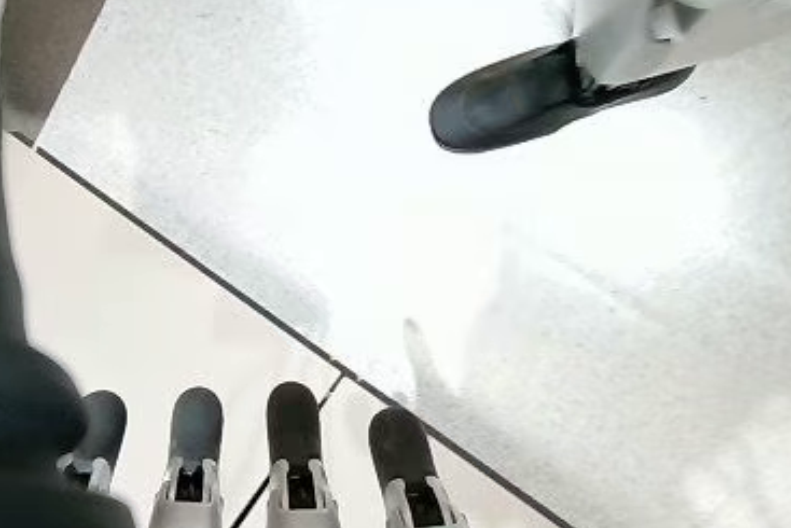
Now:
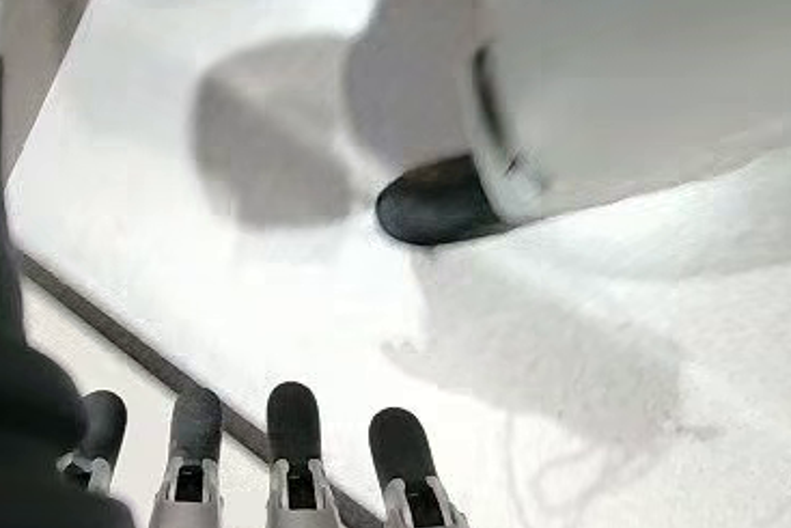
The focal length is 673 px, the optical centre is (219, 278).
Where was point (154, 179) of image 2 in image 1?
[208, 92]
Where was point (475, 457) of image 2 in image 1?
[528, 358]
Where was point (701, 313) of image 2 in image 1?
[759, 203]
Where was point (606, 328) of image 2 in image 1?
[663, 222]
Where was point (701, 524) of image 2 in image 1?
[763, 418]
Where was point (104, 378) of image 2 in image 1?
[160, 265]
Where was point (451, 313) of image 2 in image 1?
[505, 213]
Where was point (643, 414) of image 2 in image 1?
[701, 308]
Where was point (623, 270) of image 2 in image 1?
[680, 162]
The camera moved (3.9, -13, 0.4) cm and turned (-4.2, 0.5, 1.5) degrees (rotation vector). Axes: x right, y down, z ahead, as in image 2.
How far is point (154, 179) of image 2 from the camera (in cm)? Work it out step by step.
In image 1: (208, 92)
Lens distortion: small
Without the rotation = (208, 92) rotated by (4.2, -0.5, -1.5) degrees = (196, 38)
Parallax in y = 38 − 179 = -141 px
Pixels from centre = 38 − 278 = -240 px
Depth = (focal length × move down − pixels from centre × move ahead) ÷ parallax = (673 × (-13) − (-240) × 0.4) ÷ (-141) = (-8749 − (-96)) ÷ (-141) = -8653 ÷ (-141) = 61.4 cm
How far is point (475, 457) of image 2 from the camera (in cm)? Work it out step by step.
In image 1: (528, 358)
Lens distortion: small
Without the rotation = (528, 358) rotated by (4.2, -0.5, -1.5) degrees = (521, 300)
Parallax in y = 300 − 457 = -157 px
Pixels from centre = 300 − 278 = 22 px
Depth = (focal length × move down − pixels from centre × move ahead) ÷ parallax = (673 × (-13) − 22 × 0.4) ÷ (-157) = (-8749 − 8.8) ÷ (-157) = -8757.8 ÷ (-157) = 55.8 cm
